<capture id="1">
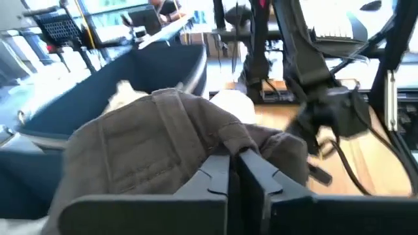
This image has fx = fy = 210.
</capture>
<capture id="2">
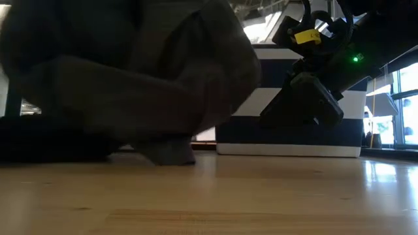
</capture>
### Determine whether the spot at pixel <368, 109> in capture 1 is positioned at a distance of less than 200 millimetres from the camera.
no

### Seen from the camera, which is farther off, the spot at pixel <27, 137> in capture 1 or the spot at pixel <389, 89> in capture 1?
spot at pixel <389, 89> in capture 1

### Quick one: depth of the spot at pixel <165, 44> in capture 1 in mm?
596

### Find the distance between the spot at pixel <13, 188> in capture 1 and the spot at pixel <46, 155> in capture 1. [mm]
128

